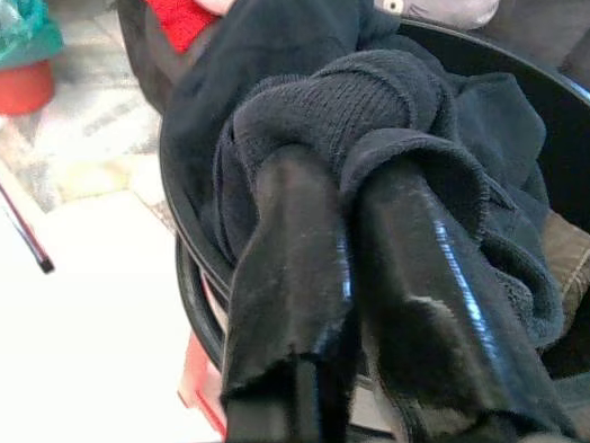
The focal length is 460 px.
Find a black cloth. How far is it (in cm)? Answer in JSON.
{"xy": [423, 107], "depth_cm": 9.2}
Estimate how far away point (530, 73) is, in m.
0.327
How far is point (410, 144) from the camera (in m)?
0.072
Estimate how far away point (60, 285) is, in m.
0.939
